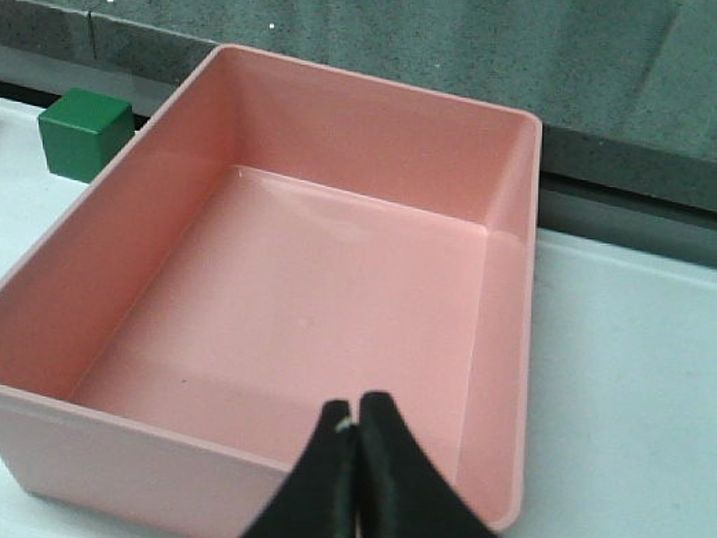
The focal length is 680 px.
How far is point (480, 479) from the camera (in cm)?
32.0
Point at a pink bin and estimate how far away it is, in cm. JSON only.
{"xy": [308, 237], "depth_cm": 50.3}
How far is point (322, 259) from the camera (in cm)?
48.7
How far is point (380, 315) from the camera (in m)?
0.455
